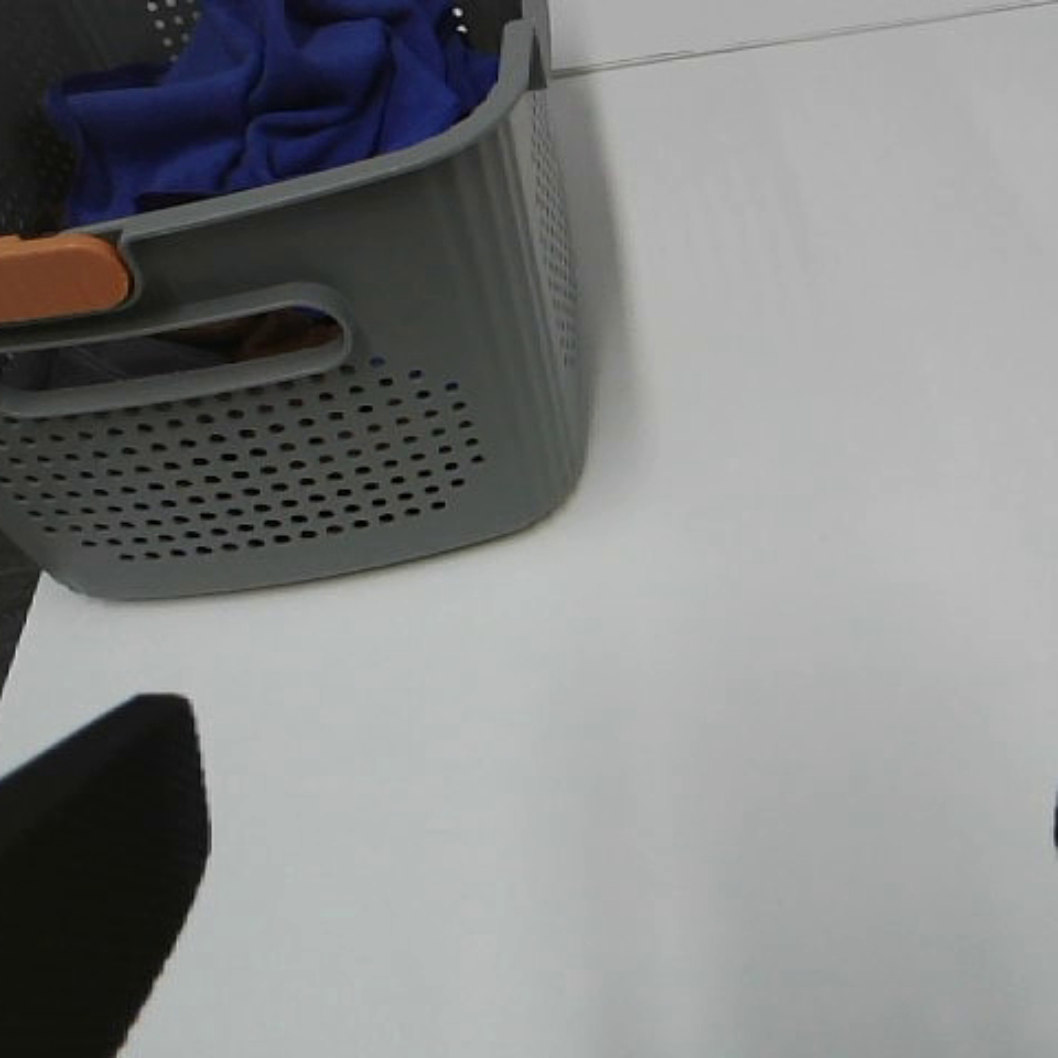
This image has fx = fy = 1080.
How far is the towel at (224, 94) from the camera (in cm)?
55.6
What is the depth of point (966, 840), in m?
0.36
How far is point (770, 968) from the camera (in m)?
0.34
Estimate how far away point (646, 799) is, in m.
0.38
